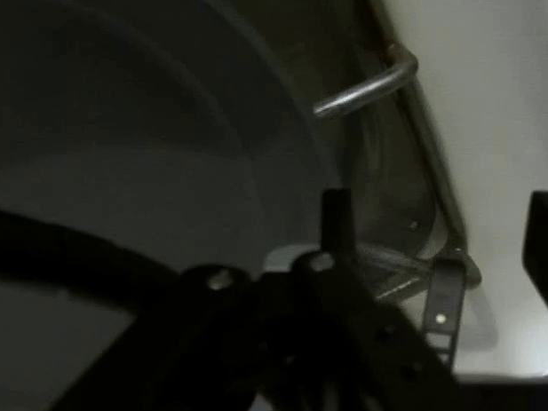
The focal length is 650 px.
Is the spot at pixel 365,60 or the spot at pixel 526,324 the nearer one?
spot at pixel 365,60
Is the spot at pixel 530,337 or the spot at pixel 470,58 the nearer one?
spot at pixel 470,58
Estimate the distance from the camera to the spot at pixel 462,169. Use m.
0.290
How far is it from the spot at pixel 470,58 over to the spot at pixel 365,60? Use m.
0.044
